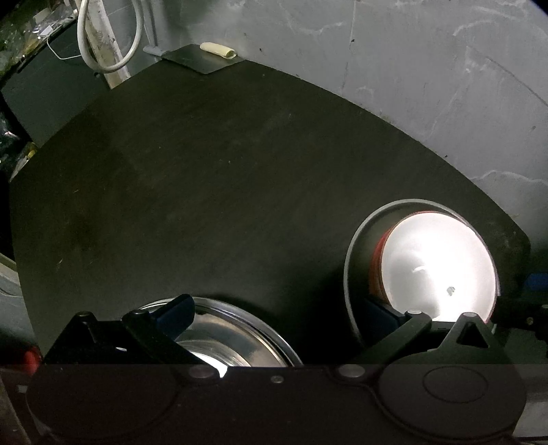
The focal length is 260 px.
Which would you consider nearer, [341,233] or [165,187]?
[341,233]

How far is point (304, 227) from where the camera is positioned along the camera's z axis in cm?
22.0

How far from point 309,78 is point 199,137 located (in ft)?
0.604

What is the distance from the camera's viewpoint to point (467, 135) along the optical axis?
211mm

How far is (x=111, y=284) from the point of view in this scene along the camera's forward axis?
0.661ft

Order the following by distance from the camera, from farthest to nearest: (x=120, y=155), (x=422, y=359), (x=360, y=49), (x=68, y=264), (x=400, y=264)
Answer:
(x=120, y=155), (x=360, y=49), (x=68, y=264), (x=400, y=264), (x=422, y=359)

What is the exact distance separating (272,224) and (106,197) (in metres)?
0.197

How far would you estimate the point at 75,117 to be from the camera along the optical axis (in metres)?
0.340

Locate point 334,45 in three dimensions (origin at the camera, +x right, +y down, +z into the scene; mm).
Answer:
(72, -240, 250)

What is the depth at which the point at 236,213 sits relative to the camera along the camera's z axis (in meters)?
0.229

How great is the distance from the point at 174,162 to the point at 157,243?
0.100 metres

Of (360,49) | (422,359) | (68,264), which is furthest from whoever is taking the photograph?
(360,49)

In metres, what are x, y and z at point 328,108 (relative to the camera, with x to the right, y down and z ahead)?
(0.066, -0.163, 0.293)

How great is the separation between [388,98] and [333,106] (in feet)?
0.240

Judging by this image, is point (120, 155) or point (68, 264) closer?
point (68, 264)

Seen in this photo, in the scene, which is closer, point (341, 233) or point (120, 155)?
point (341, 233)

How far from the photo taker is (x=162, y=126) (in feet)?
0.959

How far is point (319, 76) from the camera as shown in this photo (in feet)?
1.006

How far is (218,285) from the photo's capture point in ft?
0.656

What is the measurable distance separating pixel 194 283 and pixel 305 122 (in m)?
0.217

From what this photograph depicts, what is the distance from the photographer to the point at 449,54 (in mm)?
161

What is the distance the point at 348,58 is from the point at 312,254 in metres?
0.248

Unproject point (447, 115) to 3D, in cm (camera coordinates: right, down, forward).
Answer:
(19.0, -13.6, 21.6)
